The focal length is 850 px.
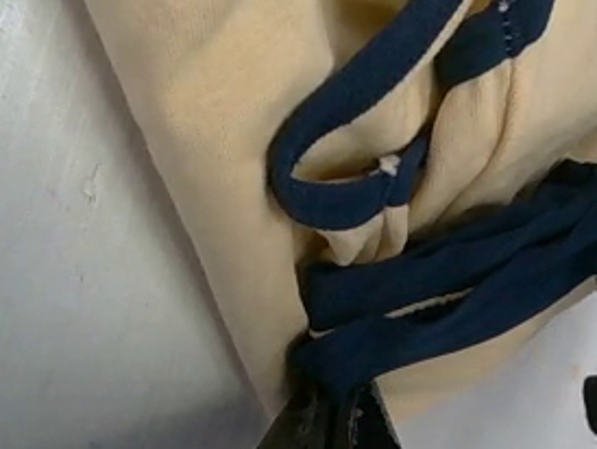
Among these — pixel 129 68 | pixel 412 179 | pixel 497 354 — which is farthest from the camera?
pixel 497 354

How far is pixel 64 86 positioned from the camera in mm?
102

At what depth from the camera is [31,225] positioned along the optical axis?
0.105 metres

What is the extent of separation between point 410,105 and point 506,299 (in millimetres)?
40

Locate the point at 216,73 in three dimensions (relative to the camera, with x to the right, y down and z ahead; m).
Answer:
(-0.009, -0.017, 0.099)

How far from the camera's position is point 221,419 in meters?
0.138

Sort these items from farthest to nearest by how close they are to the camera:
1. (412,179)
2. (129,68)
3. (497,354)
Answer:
(497,354), (412,179), (129,68)

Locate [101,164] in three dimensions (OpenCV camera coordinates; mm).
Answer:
(-24, -7, 109)

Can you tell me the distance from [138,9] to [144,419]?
0.202 feet

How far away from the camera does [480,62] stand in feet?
0.382

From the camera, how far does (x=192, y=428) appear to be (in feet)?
0.440

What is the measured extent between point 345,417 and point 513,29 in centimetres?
5.9

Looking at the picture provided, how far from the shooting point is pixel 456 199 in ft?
0.442

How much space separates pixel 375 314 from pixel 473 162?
0.028 m

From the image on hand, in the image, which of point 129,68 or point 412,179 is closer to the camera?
point 129,68

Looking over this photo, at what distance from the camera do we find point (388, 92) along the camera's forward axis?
110 millimetres

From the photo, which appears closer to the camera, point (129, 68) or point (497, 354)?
point (129, 68)

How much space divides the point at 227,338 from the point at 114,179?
0.035 meters

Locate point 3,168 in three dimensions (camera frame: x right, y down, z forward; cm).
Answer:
(-3.3, -0.6, 10.0)

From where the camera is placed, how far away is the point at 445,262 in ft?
0.431

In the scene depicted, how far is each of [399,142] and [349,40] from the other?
0.016 m

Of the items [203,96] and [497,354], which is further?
[497,354]

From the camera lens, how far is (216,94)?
0.100 metres
